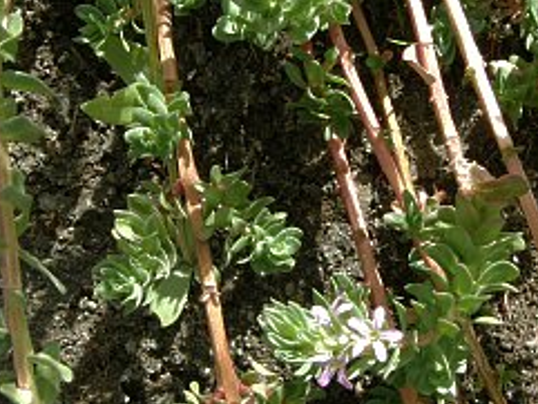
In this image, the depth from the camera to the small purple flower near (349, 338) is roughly 35.9 cm.
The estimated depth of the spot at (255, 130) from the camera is 41.5 cm.
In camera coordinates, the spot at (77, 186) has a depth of 41.0 cm.
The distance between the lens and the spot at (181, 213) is 37.8 cm.
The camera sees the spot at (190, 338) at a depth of 40.4 cm.
